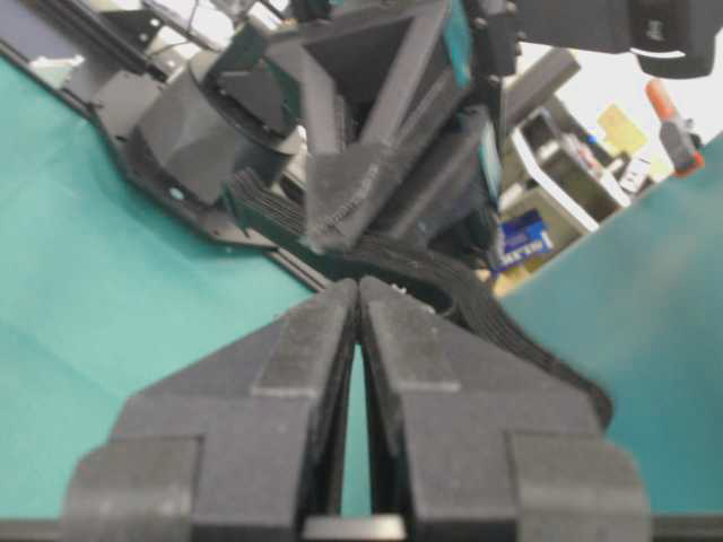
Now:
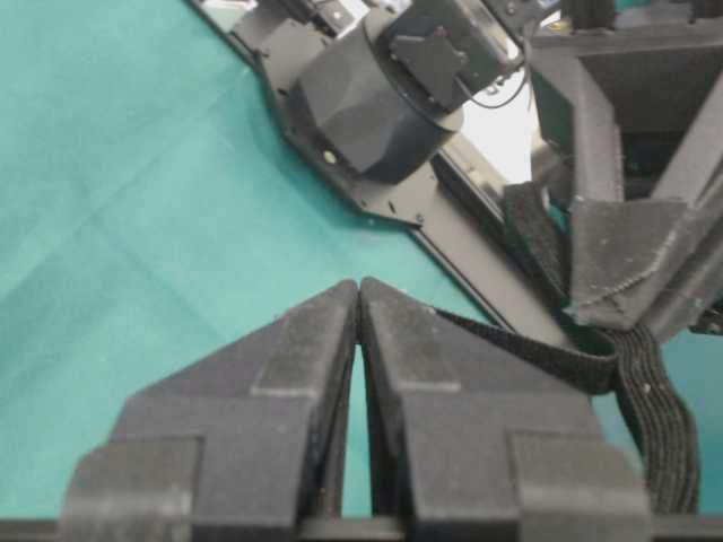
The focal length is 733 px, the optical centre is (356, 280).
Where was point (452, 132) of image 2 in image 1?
[291, 156]
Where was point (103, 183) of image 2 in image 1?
out of view
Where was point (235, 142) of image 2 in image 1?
[79, 191]
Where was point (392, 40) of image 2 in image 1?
[219, 77]
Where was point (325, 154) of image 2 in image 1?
[172, 191]
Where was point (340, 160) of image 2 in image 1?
[187, 195]
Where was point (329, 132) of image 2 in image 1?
[172, 170]
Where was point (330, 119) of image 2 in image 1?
[171, 157]
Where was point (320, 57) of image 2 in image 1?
[156, 102]
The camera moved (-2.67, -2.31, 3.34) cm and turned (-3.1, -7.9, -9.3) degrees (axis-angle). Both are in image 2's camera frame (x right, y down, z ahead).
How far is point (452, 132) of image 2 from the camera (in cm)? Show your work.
In image 1: (291, 156)
Lens distortion: small
Corrected for the turn = (291, 156) rotated by (3.1, 7.9, 9.3) degrees = (416, 114)
Disparity in x = 416 - 452 = -36 px
Pixels from centre = 416 - 356 = 60 px
Depth = (focal length × move right - pixels from centre × move ahead) / disparity = (733 × (-2.67) - 60 × 3.34) / (-36) = (-1957.11 - 200.4) / (-36) = -2157.51 / (-36) = 59.9 cm
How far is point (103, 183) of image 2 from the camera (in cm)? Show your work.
In image 1: out of view, so can't triangulate
Depth by eye ≈ 41.2 cm
